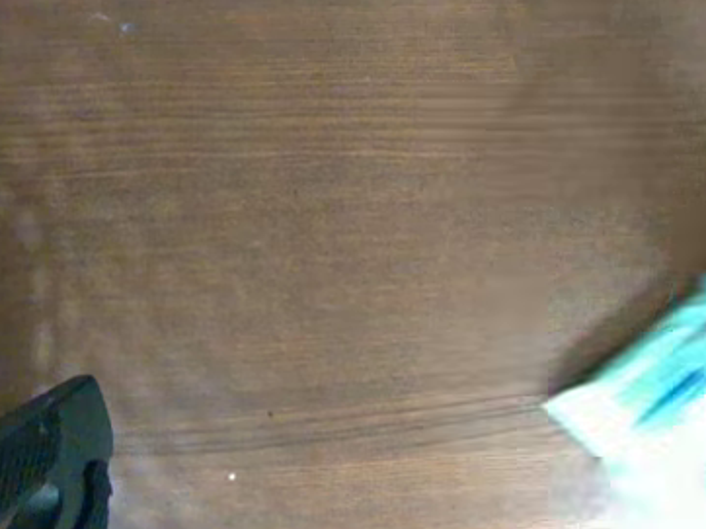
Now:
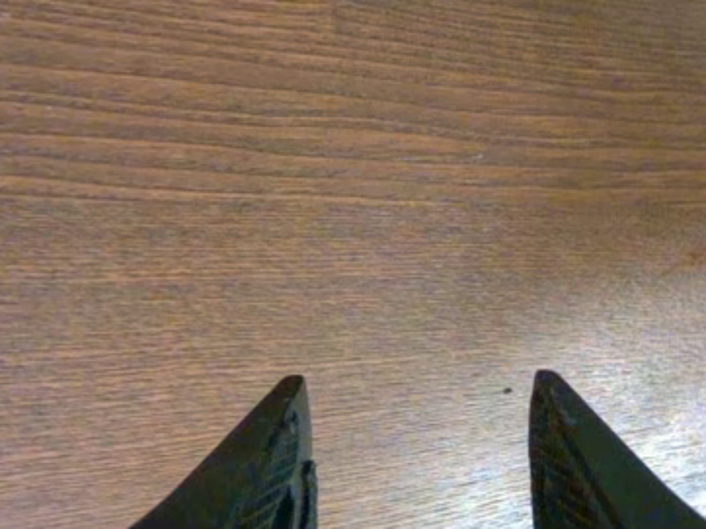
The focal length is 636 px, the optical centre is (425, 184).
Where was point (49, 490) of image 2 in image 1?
[395, 307]
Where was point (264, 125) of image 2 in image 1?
[484, 117]
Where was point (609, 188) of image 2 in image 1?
[689, 137]
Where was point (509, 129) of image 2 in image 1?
[619, 107]
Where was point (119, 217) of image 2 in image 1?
[420, 168]
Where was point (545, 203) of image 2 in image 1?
[647, 149]
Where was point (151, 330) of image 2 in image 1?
[437, 225]
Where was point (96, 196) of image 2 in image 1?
[409, 158]
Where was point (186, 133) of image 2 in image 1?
[448, 125]
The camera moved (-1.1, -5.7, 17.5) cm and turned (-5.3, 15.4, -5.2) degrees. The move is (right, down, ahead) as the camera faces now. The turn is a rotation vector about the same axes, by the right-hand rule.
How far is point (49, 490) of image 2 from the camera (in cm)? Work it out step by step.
Match in image 1: (395, 307)
Lens distortion: small
With the camera's turn undone = (395, 307) rotated by (5.3, -15.4, 5.2) degrees = (210, 240)
Shift in y = 240 - 490 = -250 px
Pixels from centre = 240 - 184 = 56 px
Depth = (focal length · move down - pixels from centre · move ahead) / shift = (636 · (-5.7) - 56 · 17.5) / (-250) = (-3625.2 - 980) / (-250) = -4605.2 / (-250) = 18.4 cm
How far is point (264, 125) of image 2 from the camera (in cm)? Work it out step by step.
Match in image 1: (484, 117)
Lens distortion: small
With the camera's turn undone = (484, 117) rotated by (5.3, -15.4, 5.2) degrees = (320, 53)
Shift in y = 53 - 125 = -72 px
Pixels from centre = 53 - 184 = -131 px
Depth = (focal length · move down - pixels from centre · move ahead) / shift = (636 · (-5.7) - (-131) · 17.5) / (-72) = (-3625.2 - (-2292.5)) / (-72) = -1332.7 / (-72) = 18.5 cm
